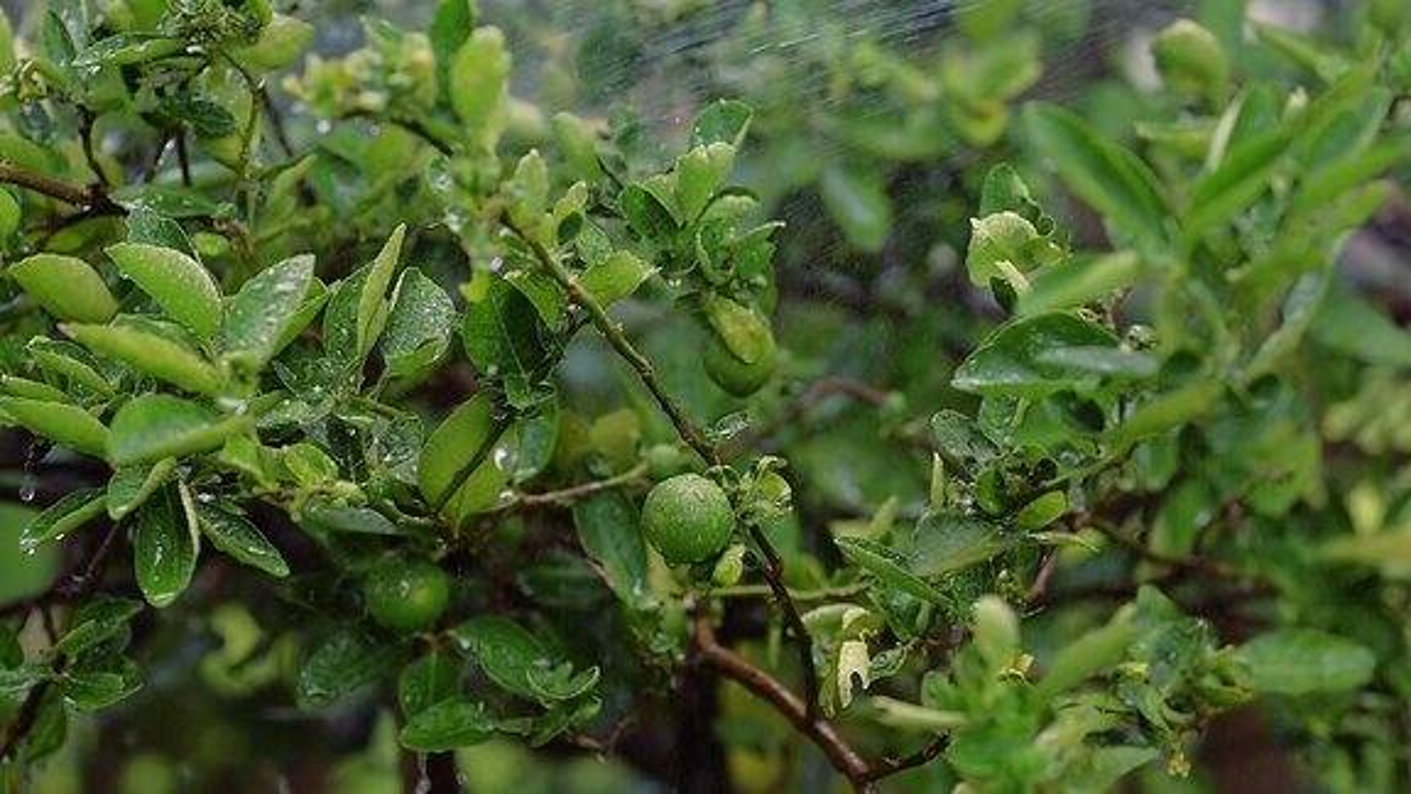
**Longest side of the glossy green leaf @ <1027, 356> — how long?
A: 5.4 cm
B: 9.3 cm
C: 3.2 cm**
A

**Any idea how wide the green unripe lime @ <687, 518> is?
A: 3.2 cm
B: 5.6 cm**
A

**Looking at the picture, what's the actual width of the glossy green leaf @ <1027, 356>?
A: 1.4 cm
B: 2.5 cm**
B

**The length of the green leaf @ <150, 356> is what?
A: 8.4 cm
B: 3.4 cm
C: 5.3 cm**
C

